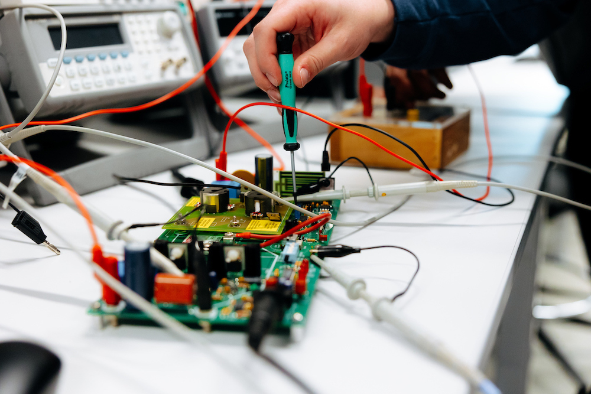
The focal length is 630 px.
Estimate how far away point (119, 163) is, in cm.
71.0
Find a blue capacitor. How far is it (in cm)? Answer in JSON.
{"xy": [139, 269], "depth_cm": 42.9}
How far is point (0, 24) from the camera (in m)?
0.62
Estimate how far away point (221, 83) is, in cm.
80.6
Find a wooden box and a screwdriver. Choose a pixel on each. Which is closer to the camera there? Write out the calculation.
Wooden box: pixel (417, 134), depth ≈ 73.0 cm
Screwdriver: pixel (288, 98), depth ≈ 56.9 cm
Comparison: 56.9 < 73.0
Answer: screwdriver
